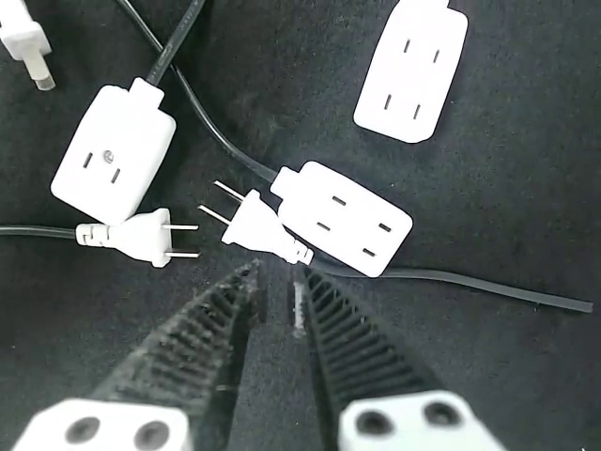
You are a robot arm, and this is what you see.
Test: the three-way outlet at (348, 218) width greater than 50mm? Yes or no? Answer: no
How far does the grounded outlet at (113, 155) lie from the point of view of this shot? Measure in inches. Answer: 6.5in
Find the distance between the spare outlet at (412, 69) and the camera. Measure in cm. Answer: 16.0cm
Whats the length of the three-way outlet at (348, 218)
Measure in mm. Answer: 56mm
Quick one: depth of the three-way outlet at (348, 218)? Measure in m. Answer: 0.169m
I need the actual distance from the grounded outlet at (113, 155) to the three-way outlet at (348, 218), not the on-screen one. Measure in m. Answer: 0.095m
